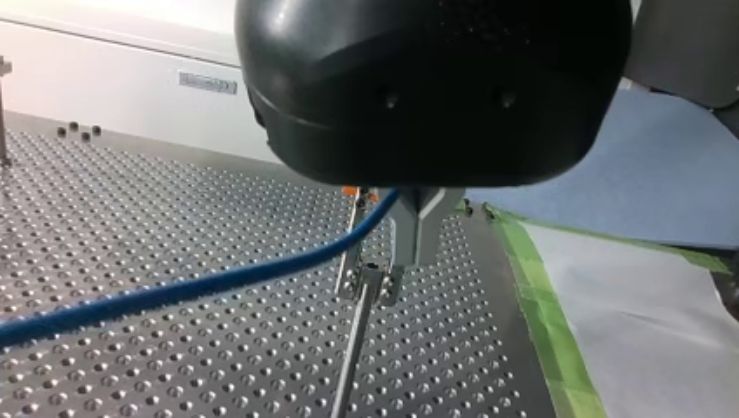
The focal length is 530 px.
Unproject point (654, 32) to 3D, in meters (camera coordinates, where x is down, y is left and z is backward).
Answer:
(-0.415, -0.598, -1.139)

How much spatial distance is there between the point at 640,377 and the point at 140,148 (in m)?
0.611

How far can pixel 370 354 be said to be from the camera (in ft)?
1.304

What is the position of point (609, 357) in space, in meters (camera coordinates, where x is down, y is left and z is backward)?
(0.117, -0.206, -0.469)

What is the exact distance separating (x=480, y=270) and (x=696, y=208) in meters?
0.482

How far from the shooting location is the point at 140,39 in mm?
1090

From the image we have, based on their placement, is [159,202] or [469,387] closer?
[469,387]

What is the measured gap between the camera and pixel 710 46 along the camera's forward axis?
1.033m

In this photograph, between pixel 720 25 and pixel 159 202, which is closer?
pixel 159 202

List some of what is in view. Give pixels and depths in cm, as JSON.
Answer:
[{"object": "post", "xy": [352, 347], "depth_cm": 28.4}]

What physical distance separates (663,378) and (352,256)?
1.159ft

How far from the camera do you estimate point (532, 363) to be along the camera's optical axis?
0.430 m

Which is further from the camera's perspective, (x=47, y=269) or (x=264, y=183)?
(x=264, y=183)

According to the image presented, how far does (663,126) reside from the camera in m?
1.017

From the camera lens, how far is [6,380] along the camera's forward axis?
1.013 feet

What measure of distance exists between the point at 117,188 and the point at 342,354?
327mm

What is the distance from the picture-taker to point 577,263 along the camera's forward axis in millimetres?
635

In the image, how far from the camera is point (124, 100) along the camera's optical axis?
1130 millimetres
